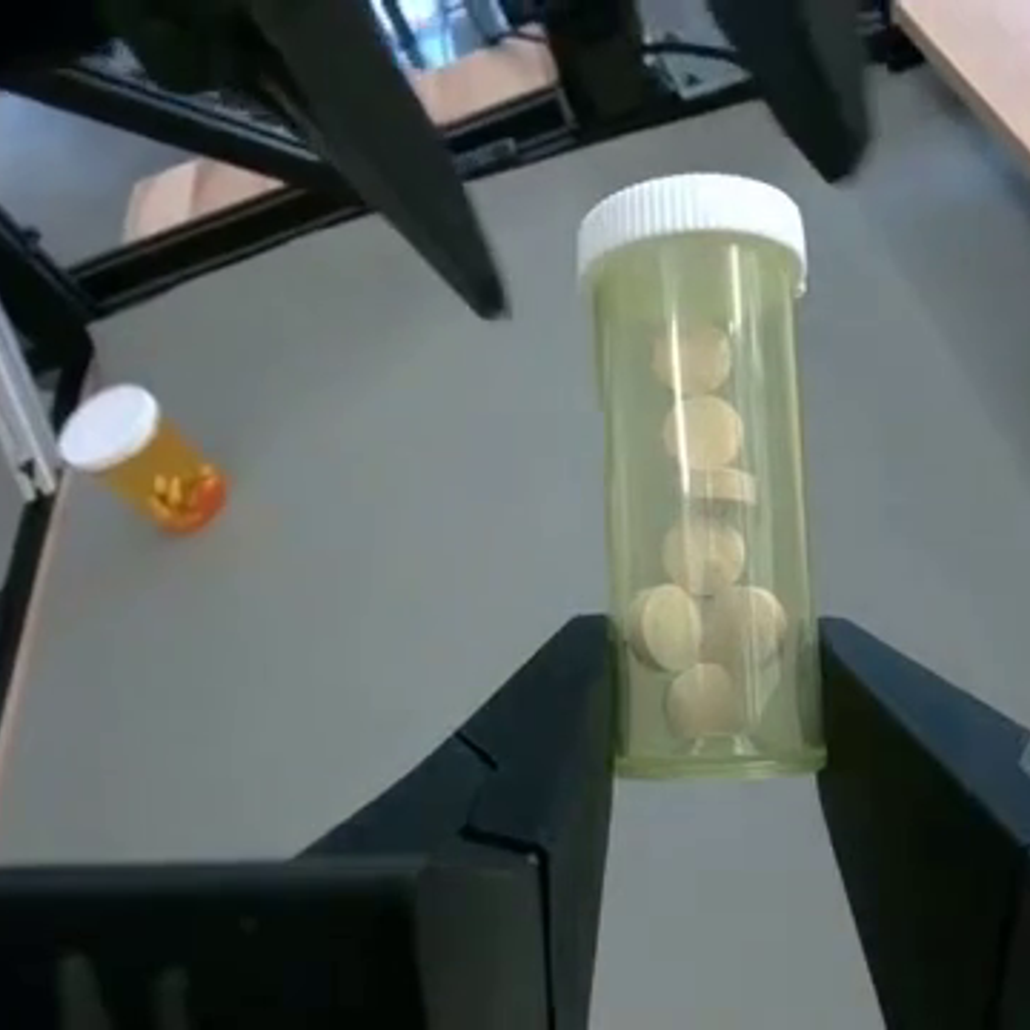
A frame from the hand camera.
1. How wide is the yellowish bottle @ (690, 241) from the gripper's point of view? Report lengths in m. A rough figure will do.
0.02 m
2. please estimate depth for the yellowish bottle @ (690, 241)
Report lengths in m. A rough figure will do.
0.10 m
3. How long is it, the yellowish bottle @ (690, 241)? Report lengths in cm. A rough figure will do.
6 cm
